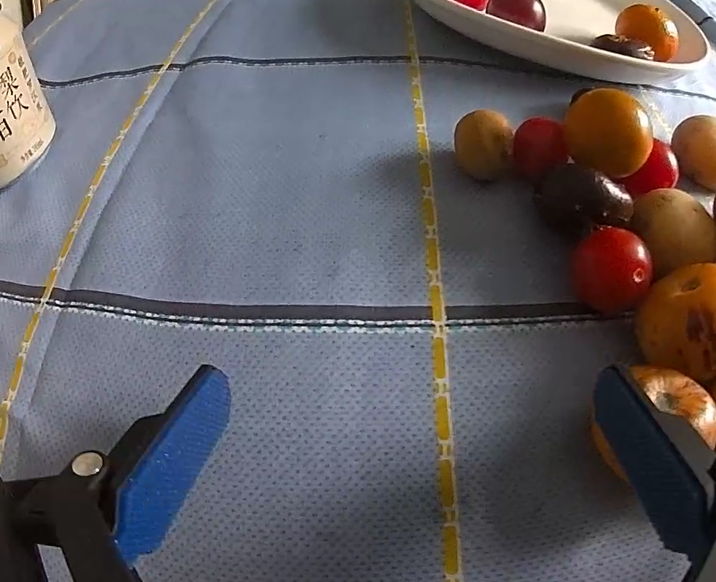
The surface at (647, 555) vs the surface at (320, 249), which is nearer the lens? The surface at (647, 555).
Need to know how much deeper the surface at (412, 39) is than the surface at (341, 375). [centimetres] Approx. 11.2 centimeters.
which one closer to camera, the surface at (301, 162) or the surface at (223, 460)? The surface at (223, 460).
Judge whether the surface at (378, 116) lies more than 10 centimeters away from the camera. Yes.
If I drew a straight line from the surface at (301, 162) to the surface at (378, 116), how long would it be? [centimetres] Approx. 4.8 centimeters.
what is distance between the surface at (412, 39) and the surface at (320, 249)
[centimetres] Approx. 17.4 centimeters.
